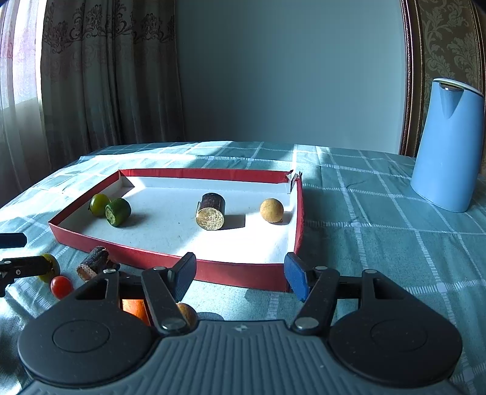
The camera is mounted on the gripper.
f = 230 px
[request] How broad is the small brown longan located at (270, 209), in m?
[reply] Approximately 0.029 m
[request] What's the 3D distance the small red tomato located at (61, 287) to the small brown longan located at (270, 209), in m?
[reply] Approximately 0.251 m
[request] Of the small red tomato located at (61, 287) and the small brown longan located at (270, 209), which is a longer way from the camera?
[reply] The small brown longan
